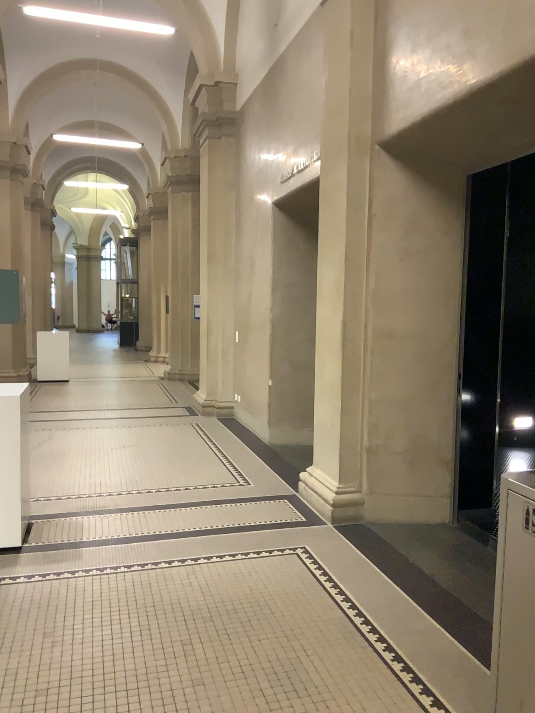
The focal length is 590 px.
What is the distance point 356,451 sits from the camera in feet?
14.5

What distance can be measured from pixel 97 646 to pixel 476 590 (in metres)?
2.04

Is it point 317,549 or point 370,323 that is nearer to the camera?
point 317,549

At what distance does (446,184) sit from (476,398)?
5.21 feet

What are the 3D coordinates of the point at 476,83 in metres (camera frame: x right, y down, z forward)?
(1.09, -1.37, 3.07)

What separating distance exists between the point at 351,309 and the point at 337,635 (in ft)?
7.48

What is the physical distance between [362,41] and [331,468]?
10.3 feet

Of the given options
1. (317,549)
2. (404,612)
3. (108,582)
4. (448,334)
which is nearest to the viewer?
(404,612)

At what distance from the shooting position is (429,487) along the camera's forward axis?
14.4ft

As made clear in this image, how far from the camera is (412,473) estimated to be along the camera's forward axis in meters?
4.40

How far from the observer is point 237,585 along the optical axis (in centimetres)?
333

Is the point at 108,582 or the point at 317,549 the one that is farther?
the point at 317,549

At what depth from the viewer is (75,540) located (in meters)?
3.90

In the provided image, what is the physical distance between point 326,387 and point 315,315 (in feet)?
2.00

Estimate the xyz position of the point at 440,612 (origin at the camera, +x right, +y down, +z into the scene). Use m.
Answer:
(0.90, 1.36, 3.07)

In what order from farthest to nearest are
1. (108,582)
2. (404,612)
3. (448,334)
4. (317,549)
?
(448,334), (317,549), (108,582), (404,612)

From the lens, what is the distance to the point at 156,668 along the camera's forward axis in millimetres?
2568

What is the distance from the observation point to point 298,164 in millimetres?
4801

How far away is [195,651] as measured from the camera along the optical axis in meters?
2.69

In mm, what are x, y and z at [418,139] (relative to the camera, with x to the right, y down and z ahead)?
(970, -1341, 3807)

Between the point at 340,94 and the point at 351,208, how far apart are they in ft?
2.87

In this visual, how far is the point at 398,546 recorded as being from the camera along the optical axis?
3910 mm
